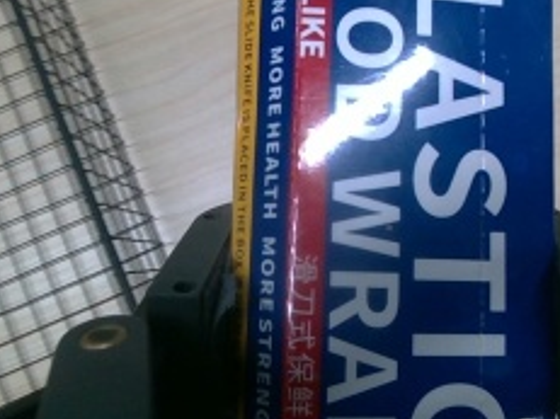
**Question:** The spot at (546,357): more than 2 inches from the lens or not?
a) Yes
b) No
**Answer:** a)

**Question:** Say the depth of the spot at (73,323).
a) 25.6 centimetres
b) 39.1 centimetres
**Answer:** a)

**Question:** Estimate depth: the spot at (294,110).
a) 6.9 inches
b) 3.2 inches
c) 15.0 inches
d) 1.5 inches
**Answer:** b)

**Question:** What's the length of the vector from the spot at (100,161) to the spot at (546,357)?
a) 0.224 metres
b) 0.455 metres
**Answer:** a)

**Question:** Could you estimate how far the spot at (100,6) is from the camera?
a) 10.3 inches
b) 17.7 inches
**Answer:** a)

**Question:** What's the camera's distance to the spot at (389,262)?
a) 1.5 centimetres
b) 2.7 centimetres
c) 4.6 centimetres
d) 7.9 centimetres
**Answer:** d)

